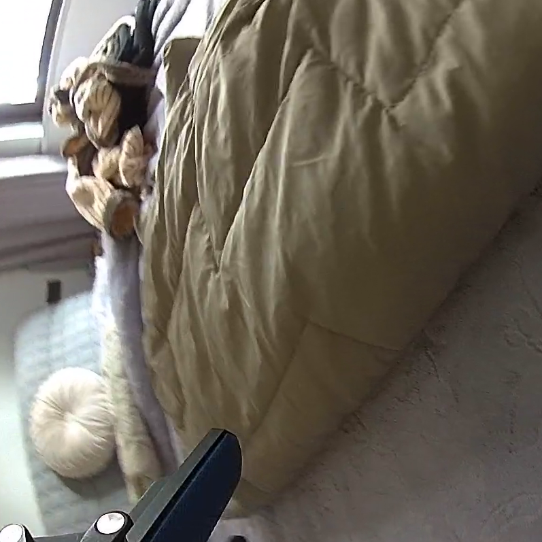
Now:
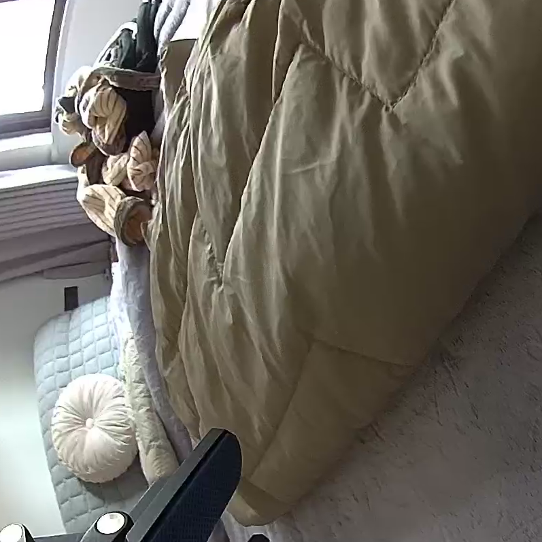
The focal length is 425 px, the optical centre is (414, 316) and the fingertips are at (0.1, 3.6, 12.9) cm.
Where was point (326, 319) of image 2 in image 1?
[321, 304]
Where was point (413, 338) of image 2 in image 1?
[400, 324]
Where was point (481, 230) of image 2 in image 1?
[466, 223]
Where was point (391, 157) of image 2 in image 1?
[389, 154]
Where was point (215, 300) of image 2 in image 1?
[212, 287]
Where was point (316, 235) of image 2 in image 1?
[317, 224]
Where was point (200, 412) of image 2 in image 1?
[189, 401]
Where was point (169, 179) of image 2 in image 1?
[168, 171]
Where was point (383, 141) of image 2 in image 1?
[382, 139]
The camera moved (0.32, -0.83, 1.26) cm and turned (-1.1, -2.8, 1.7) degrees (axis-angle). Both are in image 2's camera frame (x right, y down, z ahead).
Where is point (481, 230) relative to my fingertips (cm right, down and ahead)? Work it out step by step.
In image 1: (466, 223)
Lens distortion: small
Without the rotation = (466, 223) rotated by (1.1, 2.8, -1.7) degrees = (485, 212)
Shift in y = 212 − 230 = -18 px
Pixels from centre = 212 − 316 = -104 px
Depth = (focal length × move down − pixels from centre × move ahead) / shift = (425 × (-0.83) − (-104) × 1.26) / (-18) = (-352.75 − (-131.04)) / (-18) = -221.71 / (-18) = 12.3 cm
Right of the camera = (x − centre x) × depth / focal length = (481 − 414) × 12.3 / 425 = 1.9 cm
Down from the camera = (y − centre y) × depth / focal length = (230 − 316) × 12.3 / 425 = -2.5 cm
From the fingertips = (right, down, depth) − fingertips = (1.9, -2.5, 12.3) − (0.1, 3.6, 12.9) = (1.8, -6.1, -0.6) cm
Between the fingers? no
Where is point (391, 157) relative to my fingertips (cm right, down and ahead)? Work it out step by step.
In image 1: (389, 154)
Lens distortion: small
Without the rotation = (389, 154) rotated by (1.1, 2.8, -1.7) degrees = (405, 145)
Shift in x = 405 − 391 = 14 px
Pixels from centre = 405 − 414 = -9 px
Depth = (focal length × move right − pixels from centre × move ahead) / shift = (425 × 0.32 − (-9) × 1.26) / 14 = (136 − (-11.34)) / 14 = 147.34 / 14 = 10.5 cm
Right of the camera ≈ -0.6 cm
Down from the camera ≈ -4.2 cm
From the fingertips = (right, down, depth) − fingertips = (-0.6, -4.2, 10.5) − (0.1, 3.6, 12.9) = (-0.7, -7.8, -2.4) cm
Between the fingers? no
